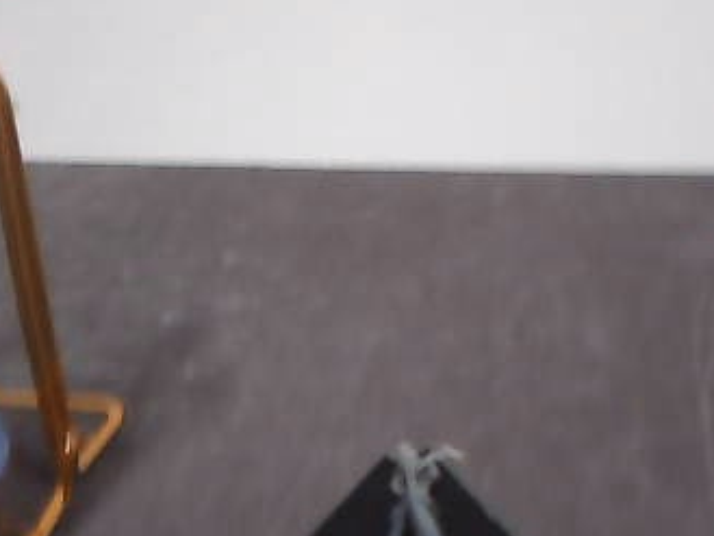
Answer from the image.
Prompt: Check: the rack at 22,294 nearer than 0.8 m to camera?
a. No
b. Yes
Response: b

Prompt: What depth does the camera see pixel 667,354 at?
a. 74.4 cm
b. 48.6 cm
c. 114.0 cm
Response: b

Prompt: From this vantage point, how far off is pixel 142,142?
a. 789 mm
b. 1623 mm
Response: a

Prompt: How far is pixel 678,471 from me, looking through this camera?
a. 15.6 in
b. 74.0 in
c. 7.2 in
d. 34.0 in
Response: a

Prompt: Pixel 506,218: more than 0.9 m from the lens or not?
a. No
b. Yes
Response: a

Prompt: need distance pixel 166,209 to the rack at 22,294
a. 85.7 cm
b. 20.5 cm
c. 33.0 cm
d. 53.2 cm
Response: c

